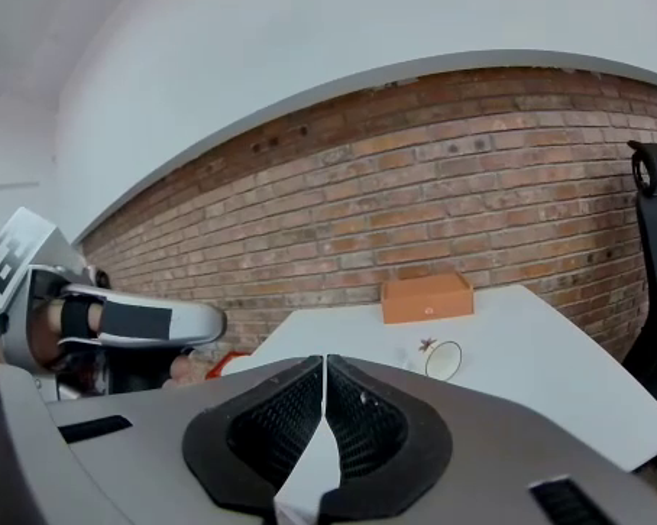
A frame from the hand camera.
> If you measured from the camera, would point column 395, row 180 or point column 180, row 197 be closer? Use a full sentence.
Comparing how far point column 395, row 180 and point column 180, row 197 are from the camera, the nearer is point column 395, row 180.
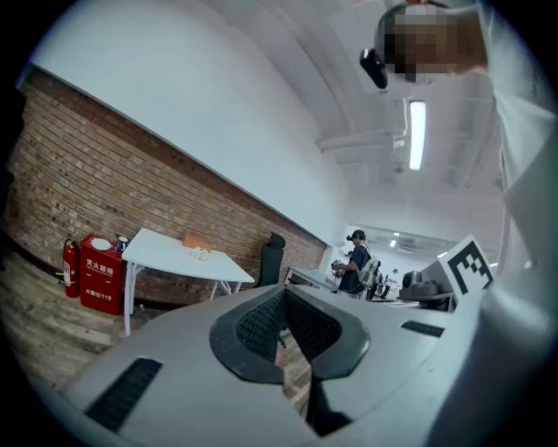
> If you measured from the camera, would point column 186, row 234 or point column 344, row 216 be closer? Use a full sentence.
Comparing how far point column 186, row 234 and point column 344, row 216 are from the camera, the nearer is point column 186, row 234.
